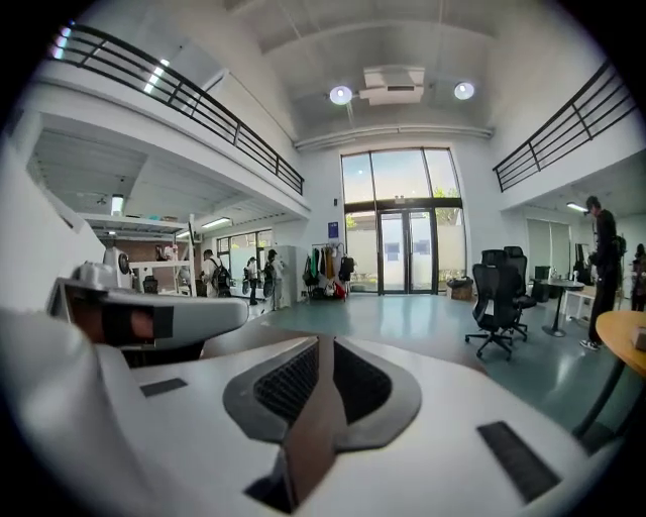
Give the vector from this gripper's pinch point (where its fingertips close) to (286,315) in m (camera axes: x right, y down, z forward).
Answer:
(-0.878, 1.131, 3.043)

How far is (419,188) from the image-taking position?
388.8 cm

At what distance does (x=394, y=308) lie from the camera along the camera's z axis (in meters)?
3.160

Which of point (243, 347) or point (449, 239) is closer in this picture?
point (243, 347)

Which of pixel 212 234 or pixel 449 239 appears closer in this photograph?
pixel 449 239

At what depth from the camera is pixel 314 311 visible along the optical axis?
130.42 inches

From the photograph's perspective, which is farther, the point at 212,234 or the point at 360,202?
the point at 212,234

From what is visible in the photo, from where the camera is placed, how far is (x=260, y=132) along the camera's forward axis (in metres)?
2.810

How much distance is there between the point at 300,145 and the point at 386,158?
2.799 m

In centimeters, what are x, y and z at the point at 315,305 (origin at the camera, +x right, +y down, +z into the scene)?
(-28.8, 111.5, 373.5)

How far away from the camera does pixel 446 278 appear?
374.4 cm

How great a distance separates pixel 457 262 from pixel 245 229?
719.5cm

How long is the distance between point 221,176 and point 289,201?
1.837 meters

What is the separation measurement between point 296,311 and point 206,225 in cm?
356.1

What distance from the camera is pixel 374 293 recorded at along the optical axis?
442.3cm

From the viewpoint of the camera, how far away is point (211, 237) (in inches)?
233.39

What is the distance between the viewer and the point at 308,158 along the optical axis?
4.543m

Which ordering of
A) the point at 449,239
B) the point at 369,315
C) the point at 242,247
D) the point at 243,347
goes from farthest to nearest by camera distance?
1. the point at 242,247
2. the point at 449,239
3. the point at 369,315
4. the point at 243,347

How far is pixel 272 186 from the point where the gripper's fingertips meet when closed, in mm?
3410

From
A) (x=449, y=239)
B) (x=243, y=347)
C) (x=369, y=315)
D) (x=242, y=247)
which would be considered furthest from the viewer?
(x=242, y=247)

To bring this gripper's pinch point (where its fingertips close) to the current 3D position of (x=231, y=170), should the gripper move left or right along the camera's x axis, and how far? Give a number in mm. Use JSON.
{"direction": "left", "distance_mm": 1460}

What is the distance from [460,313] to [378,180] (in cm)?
414.1

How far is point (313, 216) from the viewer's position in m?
4.552

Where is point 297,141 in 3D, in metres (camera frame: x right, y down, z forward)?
(-0.975, -3.926, 4.218)

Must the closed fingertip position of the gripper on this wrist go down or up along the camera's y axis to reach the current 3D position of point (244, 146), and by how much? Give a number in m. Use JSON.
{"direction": "up", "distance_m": 2.317}

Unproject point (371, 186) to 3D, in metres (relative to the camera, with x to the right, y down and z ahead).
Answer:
(1.379, -2.295, 4.296)

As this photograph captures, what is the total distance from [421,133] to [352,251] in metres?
4.404
